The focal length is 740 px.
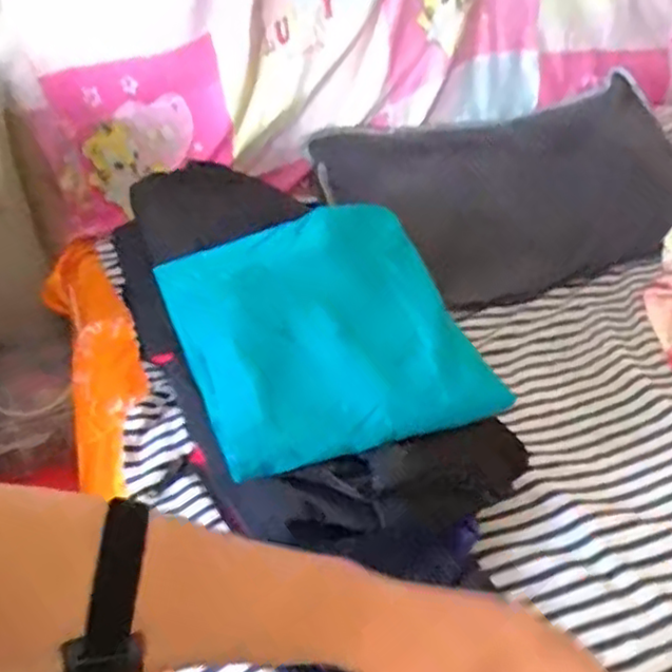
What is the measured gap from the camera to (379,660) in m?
0.373

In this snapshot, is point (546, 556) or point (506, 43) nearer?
point (546, 556)

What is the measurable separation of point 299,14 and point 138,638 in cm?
97.0

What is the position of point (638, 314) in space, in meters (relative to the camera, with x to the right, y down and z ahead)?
(0.409, -0.028, 1.003)

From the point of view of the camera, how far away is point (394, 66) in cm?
118.7

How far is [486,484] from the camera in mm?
660

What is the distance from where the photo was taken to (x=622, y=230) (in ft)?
3.737

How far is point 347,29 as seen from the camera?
1.136 m

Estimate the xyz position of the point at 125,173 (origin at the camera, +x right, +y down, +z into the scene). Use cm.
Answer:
(-31.1, -23.9, 108.2)

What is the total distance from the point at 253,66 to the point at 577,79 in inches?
24.81

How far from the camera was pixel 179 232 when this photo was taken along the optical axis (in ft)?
3.354

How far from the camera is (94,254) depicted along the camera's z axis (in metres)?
1.060

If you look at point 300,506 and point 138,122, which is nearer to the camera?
point 300,506

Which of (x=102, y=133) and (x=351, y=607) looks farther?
(x=102, y=133)

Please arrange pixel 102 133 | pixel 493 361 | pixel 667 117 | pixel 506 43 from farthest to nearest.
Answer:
pixel 667 117, pixel 506 43, pixel 102 133, pixel 493 361

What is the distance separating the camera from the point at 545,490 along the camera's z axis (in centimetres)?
75.9

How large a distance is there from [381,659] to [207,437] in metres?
0.429

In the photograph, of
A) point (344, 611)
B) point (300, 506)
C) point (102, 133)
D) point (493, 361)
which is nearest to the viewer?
point (344, 611)

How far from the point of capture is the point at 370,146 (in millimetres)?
1163

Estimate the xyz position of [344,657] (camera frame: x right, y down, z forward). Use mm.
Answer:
(4, 162, 370)

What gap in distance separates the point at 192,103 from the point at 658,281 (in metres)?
0.718

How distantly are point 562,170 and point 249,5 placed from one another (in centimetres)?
53.7

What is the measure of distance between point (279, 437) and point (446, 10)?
33.44 inches
